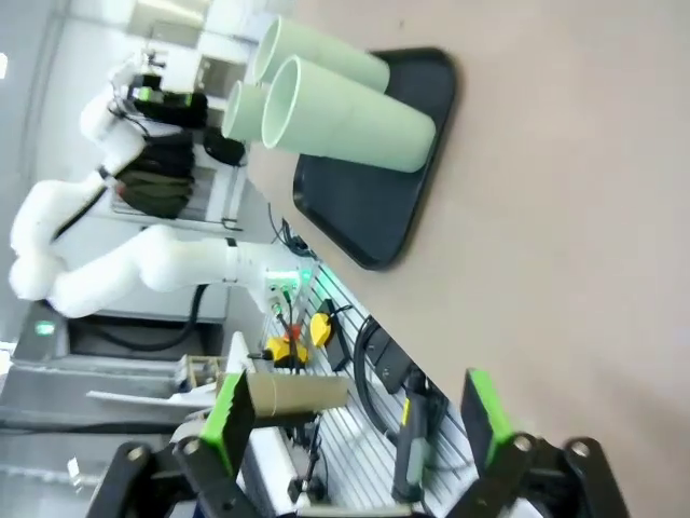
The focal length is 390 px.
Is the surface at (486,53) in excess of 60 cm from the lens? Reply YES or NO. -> NO
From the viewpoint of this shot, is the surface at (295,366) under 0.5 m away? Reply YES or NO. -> NO
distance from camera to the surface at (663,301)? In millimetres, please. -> 182 mm
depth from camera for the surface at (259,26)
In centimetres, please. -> 339.8 cm
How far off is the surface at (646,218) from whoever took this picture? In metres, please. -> 0.195 m
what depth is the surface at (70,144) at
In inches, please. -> 128.7 in
